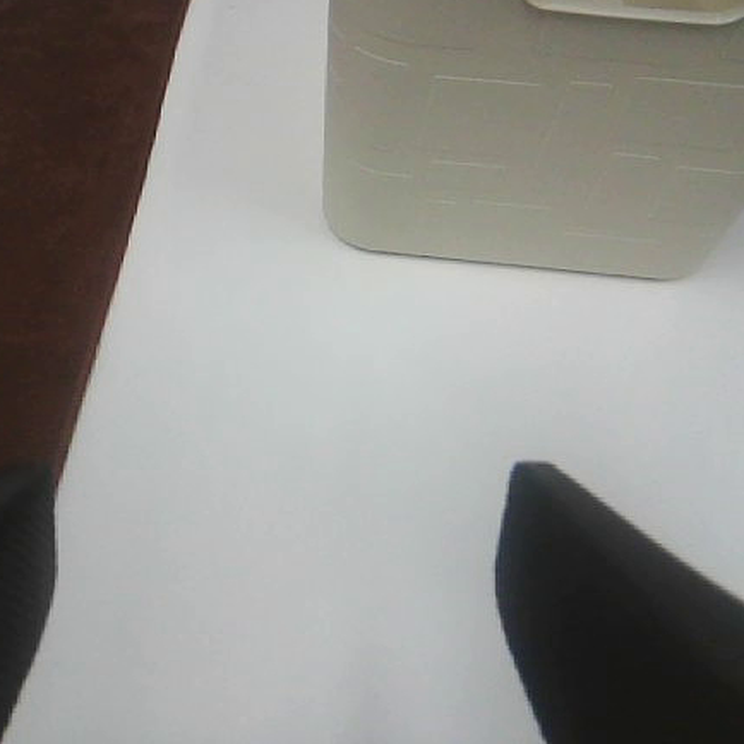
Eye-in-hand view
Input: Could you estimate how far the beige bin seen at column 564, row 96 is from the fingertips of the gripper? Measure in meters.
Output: 0.287 m.
